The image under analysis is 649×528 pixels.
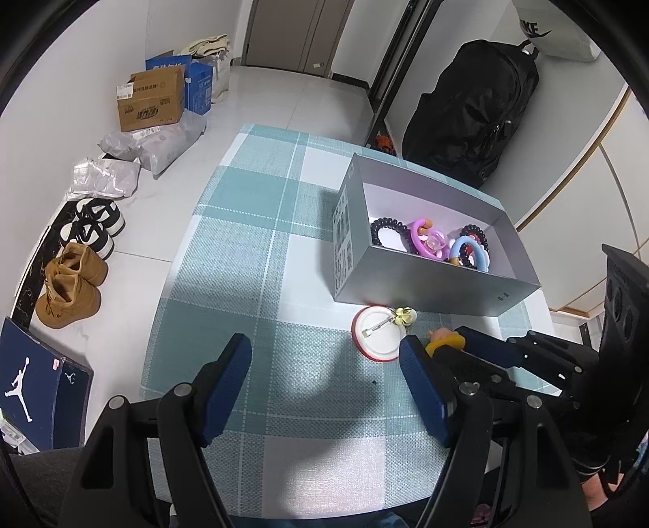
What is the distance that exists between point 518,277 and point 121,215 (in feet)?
3.029

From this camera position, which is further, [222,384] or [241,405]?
[241,405]

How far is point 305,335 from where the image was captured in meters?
0.157

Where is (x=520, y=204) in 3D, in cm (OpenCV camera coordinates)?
(41.1, -15.1, 38.7)

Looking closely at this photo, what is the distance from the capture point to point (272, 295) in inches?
6.49

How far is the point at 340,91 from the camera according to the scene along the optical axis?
1643mm

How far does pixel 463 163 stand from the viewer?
443mm

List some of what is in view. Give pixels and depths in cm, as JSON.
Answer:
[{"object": "black bag", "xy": [470, 106], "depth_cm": 34.7}, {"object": "charm", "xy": [441, 339], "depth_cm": 15.6}, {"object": "box", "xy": [426, 293], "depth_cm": 16.4}, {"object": "badge", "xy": [375, 332], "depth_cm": 16.8}]

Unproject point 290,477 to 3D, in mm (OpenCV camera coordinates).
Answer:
(-19, 113, 107)

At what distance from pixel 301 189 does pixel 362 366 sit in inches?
6.53

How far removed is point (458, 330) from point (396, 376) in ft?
0.190

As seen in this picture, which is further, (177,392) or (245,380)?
(245,380)

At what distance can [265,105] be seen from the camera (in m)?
1.189

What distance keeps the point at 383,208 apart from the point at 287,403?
0.597 feet

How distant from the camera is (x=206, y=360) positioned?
0.130 metres

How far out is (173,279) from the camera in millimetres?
148

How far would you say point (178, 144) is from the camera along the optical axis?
74.2cm
